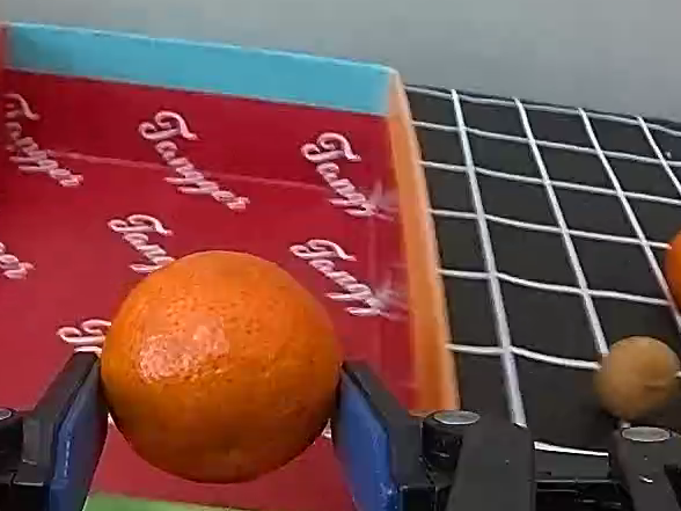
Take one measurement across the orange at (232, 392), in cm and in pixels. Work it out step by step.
Real size ≈ 3.5 cm
Edges: (169, 264), (271, 469)
Apparent size = sqrt((271 - 169)^2 + (469 - 264)^2) = 229 px
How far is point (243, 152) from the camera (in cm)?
36.7
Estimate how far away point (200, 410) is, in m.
0.119
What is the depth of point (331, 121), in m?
0.354
